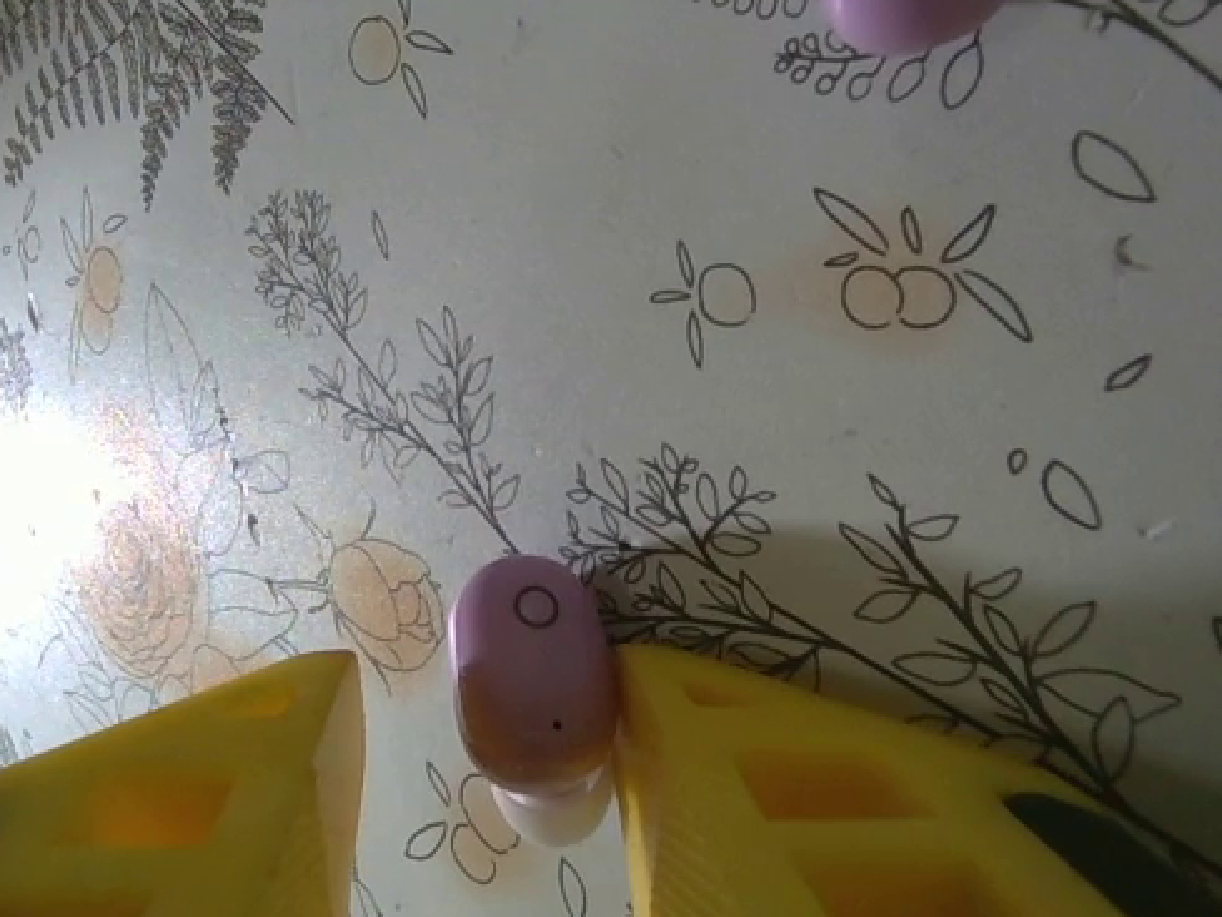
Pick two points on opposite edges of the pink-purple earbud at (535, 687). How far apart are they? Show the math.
Actual span ≈ 2.9 cm
Edges: (520, 558), (553, 842)
Span in the image = √((553 - 520)² + (842 - 558)²) = 286 px
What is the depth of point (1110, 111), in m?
0.068
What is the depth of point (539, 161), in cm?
10.0
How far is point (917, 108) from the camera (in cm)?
7.6
